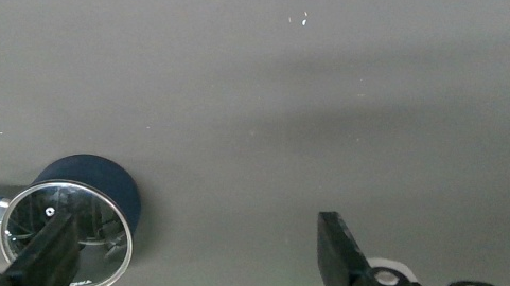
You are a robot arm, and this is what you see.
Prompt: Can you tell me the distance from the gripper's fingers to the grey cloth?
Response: I can't see the grey cloth here.

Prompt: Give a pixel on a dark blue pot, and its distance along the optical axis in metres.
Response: (100, 175), 0.553 m

